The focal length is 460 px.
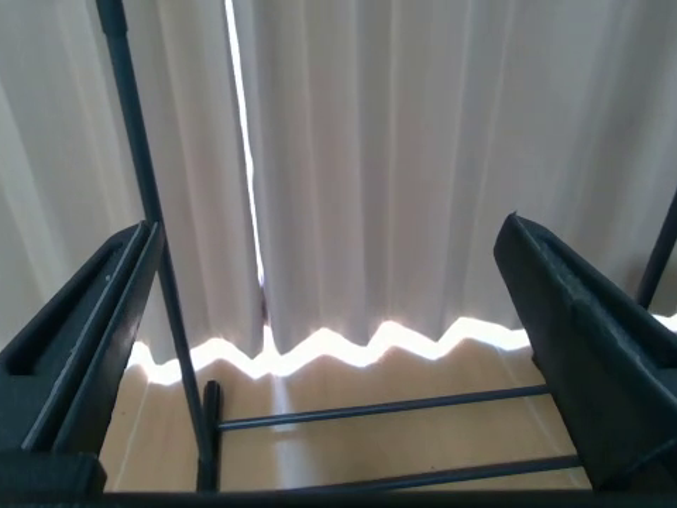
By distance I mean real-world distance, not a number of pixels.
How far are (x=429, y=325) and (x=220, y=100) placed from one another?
683 millimetres

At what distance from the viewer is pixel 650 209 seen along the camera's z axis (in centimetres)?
101.3

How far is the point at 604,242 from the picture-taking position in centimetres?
104.7

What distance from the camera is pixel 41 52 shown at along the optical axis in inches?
28.94

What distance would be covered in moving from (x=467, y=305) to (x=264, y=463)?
581 mm

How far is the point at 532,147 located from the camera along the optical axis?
3.014 feet

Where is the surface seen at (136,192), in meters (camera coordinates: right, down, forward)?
(-0.392, -0.119, 0.856)

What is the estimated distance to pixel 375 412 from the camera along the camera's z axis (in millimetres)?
975

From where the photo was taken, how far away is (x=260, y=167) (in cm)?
88.0

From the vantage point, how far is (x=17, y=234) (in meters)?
0.921

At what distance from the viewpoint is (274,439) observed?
3.016ft

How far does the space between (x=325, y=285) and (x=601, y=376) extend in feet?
3.034

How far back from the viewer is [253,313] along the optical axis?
104.5cm

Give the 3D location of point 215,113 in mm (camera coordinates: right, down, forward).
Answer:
(-228, -257, 826)

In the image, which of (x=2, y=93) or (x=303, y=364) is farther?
(x=303, y=364)

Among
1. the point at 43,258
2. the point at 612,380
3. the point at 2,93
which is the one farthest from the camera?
the point at 43,258

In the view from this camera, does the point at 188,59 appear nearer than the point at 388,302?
Yes

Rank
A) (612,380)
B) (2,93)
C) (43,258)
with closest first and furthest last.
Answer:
(612,380), (2,93), (43,258)

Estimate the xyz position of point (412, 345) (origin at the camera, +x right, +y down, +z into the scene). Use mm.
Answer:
(174, 219, 1136)

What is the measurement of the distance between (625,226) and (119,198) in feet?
3.436

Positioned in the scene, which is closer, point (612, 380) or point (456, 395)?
point (612, 380)

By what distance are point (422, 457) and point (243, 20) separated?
2.777ft

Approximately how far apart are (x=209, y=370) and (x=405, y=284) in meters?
0.500
